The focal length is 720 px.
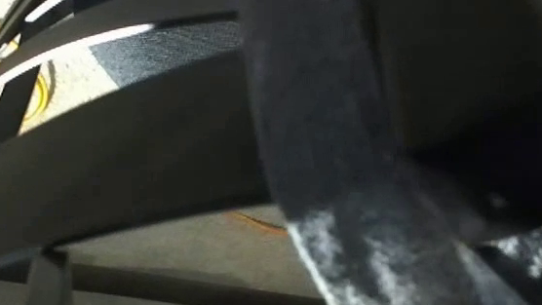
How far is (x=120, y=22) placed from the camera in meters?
0.222

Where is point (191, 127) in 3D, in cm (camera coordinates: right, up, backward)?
(-1.7, 0.5, -15.2)

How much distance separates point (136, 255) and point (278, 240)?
359 mm

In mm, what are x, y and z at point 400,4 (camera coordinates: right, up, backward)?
(19, 22, -118)

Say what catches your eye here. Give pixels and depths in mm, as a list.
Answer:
- gray strap (337,151): 117 mm
- chair post (483,53): 111 mm

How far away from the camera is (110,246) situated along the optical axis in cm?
174.8

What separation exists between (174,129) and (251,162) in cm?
2.6

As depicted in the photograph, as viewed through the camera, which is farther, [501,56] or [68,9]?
[68,9]

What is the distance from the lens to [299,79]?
12.0 cm

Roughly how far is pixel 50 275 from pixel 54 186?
33 mm

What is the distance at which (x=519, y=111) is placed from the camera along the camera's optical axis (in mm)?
107

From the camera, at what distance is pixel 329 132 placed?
117 millimetres

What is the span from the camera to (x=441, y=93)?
4.38 inches

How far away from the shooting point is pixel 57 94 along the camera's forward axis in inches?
52.74

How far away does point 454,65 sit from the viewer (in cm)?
11.2
